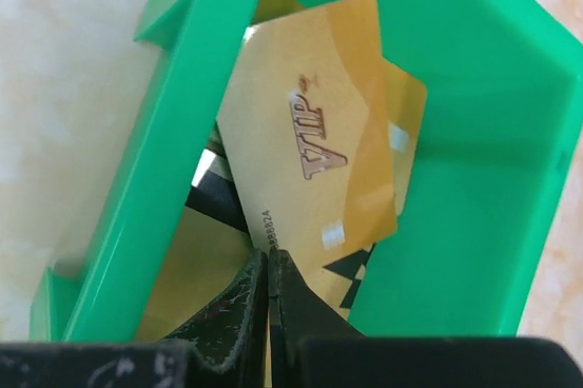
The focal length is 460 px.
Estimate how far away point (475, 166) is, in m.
0.164
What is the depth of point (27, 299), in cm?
14.2
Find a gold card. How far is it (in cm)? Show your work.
Position in the image: (303, 118)
Edge pixels: (290, 14), (322, 264)
Span in the image = sqrt((322 - 290)^2 + (264 - 14)^2) = 252 px
True span ≈ 8.0 cm
Depth = focal length * true span / span in the image = 460 * 8.0 / 252 = 14.6 cm
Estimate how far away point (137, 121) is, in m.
0.149
